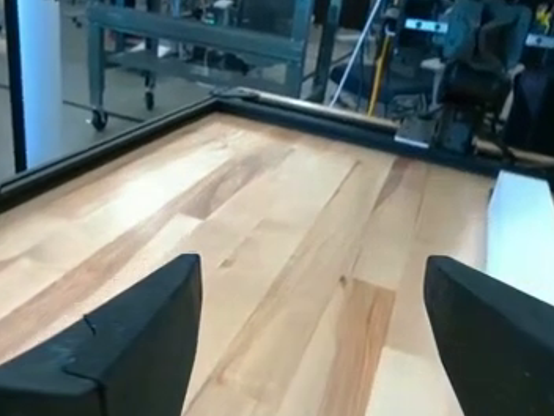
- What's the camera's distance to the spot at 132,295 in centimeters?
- 8.4cm.
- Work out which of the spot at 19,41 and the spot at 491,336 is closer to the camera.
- The spot at 491,336.
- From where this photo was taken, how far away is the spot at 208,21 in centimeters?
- 265.6cm.
